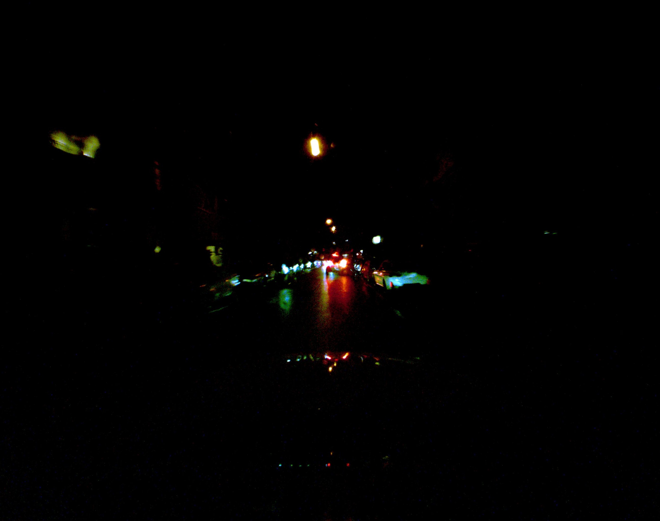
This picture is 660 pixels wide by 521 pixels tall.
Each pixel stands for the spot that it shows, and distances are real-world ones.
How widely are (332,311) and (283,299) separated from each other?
3.25m

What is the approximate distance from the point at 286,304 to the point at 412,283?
504 cm

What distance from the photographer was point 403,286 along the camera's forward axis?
10.1 metres

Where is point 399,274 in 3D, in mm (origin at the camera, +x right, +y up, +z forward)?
(2662, -618, 10087)

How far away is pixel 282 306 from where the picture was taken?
8612mm

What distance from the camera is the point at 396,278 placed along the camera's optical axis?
10.1m

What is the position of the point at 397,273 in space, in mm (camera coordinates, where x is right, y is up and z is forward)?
(2583, -585, 10080)

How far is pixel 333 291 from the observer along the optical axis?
11943mm

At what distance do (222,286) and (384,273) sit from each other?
667cm

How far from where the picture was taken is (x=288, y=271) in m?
15.7

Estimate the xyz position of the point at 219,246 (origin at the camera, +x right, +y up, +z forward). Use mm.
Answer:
(-8990, 955, 19308)

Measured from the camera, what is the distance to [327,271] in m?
23.1

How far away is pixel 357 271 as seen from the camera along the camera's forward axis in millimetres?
20671

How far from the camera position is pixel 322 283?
15.5 m

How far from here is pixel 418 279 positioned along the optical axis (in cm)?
1004
